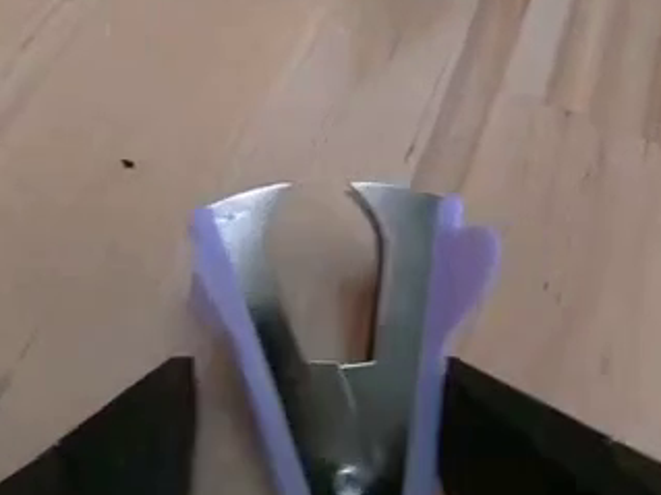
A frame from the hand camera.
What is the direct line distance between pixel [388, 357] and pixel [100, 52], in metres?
0.088 m
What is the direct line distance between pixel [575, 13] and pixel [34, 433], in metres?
0.146 m
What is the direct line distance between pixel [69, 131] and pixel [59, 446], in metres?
0.077 m
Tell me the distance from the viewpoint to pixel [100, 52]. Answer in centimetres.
13.8 cm
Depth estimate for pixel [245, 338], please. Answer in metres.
0.103 m
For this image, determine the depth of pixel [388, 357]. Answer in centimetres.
10.4 cm
